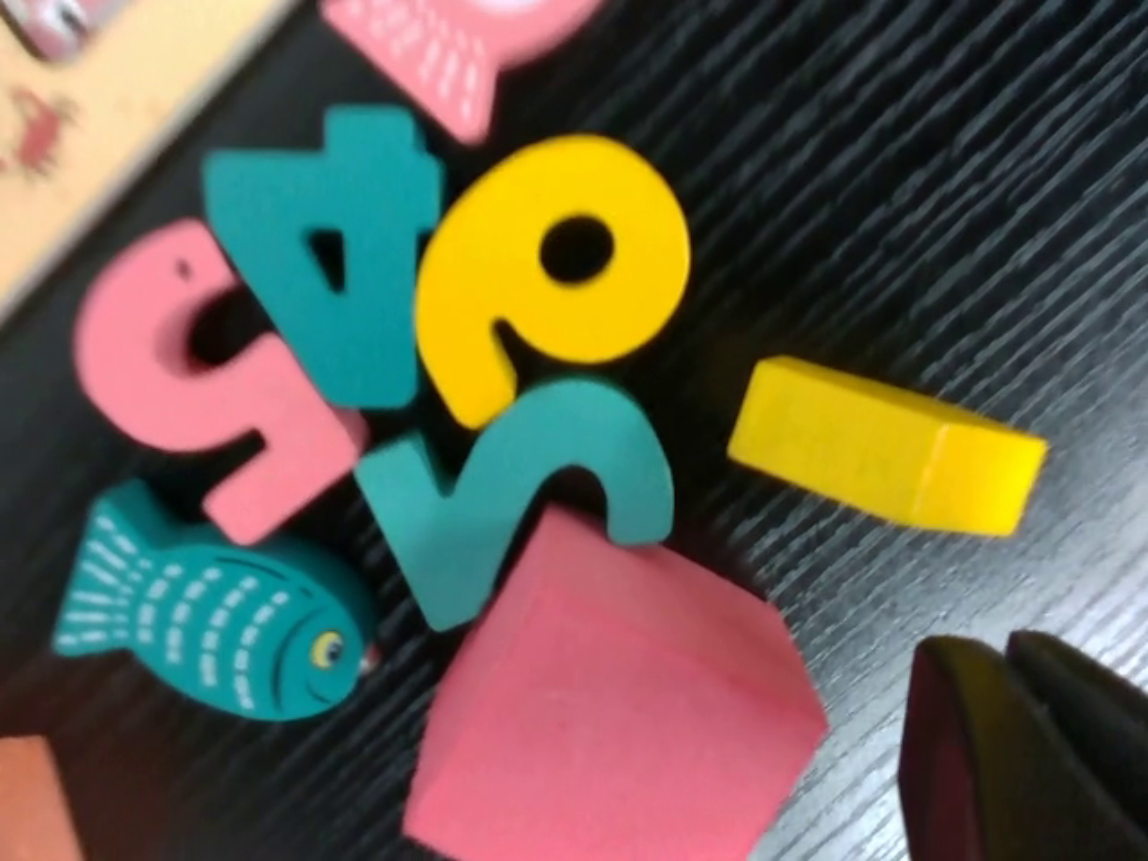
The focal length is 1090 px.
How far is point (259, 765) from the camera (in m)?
0.162
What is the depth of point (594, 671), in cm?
11.7
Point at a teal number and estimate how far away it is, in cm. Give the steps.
Pixel: (521, 494)
Opposite edges: (391, 549), (656, 437)
Apparent size = √((656 − 391)² + (549 − 437)²) = 288 px
True size ≈ 3.7 cm
Distance from the camera = focal length × true size ÷ apparent size = 1090 × 3.7 ÷ 288 = 14.0 cm
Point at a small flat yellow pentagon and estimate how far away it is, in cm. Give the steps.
Pixel: (890, 445)
Opposite edges: (743, 404), (1029, 499)
Apparent size = √((1029 − 743)² + (499 − 404)²) = 301 px
True size ≈ 3.4 cm
Distance from the camera = focal length × true size ÷ apparent size = 1090 × 3.4 ÷ 301 = 12.3 cm
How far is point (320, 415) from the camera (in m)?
0.138
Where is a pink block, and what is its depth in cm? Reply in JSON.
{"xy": [610, 718], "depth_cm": 11.8}
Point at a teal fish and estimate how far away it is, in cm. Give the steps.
Pixel: (207, 603)
Opposite edges: (76, 559), (363, 660)
Apparent size = √((363 − 76)² + (660 − 559)²) = 304 px
True size ≈ 3.9 cm
Distance from the camera = focal length × true size ÷ apparent size = 1090 × 3.9 ÷ 304 = 14.0 cm
